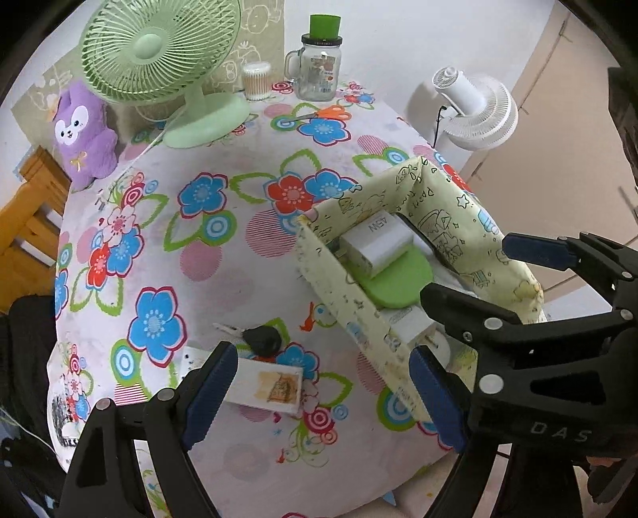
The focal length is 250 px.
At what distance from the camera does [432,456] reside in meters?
0.200

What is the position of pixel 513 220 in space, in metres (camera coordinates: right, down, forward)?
(1.046, -0.318, 1.005)

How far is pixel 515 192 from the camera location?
2.991 ft

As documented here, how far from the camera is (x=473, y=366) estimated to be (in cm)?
18.0

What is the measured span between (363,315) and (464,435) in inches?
4.25

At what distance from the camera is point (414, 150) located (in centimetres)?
35.7

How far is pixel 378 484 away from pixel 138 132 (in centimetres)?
72.5

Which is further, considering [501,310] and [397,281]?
[397,281]

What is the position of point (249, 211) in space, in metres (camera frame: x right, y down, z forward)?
(-0.089, -0.083, 0.287)

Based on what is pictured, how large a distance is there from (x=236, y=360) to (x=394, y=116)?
497 mm

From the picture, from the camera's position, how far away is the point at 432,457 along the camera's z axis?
0.199 meters

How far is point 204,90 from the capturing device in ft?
1.186

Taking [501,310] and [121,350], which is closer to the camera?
[501,310]

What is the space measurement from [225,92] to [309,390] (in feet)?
1.906

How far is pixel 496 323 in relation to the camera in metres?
0.070

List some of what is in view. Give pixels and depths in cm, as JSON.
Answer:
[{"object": "flat white card box", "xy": [267, 385], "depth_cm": 20.1}, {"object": "black car key", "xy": [261, 341], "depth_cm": 23.0}, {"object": "fabric box", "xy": [339, 287], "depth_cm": 16.9}]

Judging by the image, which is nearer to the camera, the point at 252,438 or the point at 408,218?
the point at 252,438

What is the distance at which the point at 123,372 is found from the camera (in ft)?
0.668
